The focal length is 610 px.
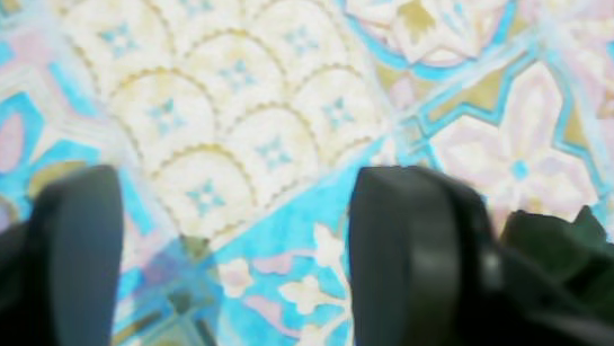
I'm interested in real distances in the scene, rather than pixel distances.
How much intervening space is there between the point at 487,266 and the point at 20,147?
14.4 cm

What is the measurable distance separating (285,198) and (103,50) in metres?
0.076

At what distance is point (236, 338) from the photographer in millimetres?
198

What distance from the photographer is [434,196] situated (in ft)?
0.298

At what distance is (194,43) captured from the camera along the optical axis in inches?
8.03

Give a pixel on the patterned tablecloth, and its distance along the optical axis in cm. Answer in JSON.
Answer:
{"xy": [222, 55], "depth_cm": 20.7}

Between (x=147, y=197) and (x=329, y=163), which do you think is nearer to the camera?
(x=147, y=197)

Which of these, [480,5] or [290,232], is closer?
[290,232]

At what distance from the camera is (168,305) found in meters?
0.190

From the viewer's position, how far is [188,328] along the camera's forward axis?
0.628 feet

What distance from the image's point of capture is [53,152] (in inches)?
7.07

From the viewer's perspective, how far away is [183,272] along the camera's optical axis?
19.3cm

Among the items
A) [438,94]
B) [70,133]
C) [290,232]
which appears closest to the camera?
[70,133]

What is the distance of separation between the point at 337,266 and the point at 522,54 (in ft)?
0.391

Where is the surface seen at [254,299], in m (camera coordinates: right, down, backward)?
(-0.018, 0.043, -0.202)

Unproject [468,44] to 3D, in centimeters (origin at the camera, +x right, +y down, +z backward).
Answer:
(6.1, -4.9, -25.1)

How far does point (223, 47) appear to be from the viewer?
0.682 ft

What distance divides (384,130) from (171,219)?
8.6cm
